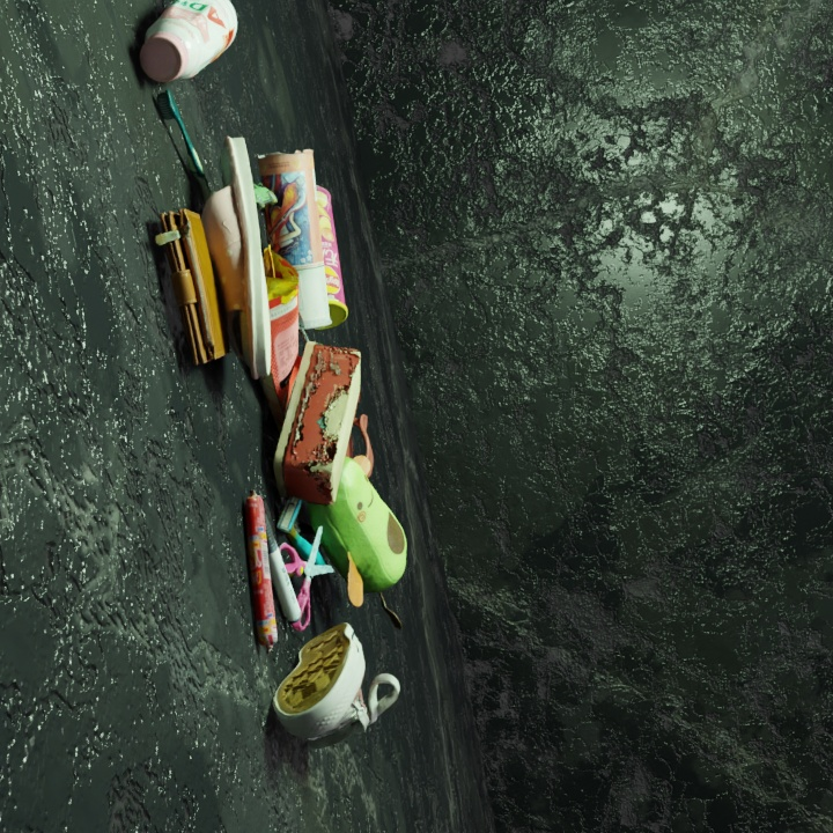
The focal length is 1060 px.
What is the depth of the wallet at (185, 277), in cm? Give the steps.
Edge pixels: (171, 211), (219, 359)
True span across the line of sight ≈ 13.5 cm
Apparent span = √((219 - 171)² + (359 - 211)²) = 156 px
Distance = focal length × true span / apparent span = 1060 × 13.5 / 156 = 91.7 cm
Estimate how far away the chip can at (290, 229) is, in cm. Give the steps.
Edge pixels: (284, 152), (304, 329)
True span across the line of sight ≈ 22.0 cm
Apparent span = √((304 - 284)² + (329 - 152)²) = 178 px
Distance = focal length × true span / apparent span = 1060 × 22.0 / 178 = 131.0 cm
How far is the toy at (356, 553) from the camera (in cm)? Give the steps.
Edge pixels: (347, 459), (399, 627)
True span across the line of sight ≈ 21.0 cm
Apparent span = √((399 - 347)² + (627 - 459)²) = 176 px
Distance = focal length × true span / apparent span = 1060 × 21.0 / 176 = 126.5 cm
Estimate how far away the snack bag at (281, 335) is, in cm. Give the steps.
Edge pixels: (279, 255), (279, 422)
True span across the line of sight ≈ 18.6 cm
Apparent span = 422 - 255 = 167 px
Distance = focal length × true span / apparent span = 1060 × 18.6 / 167 = 118.1 cm
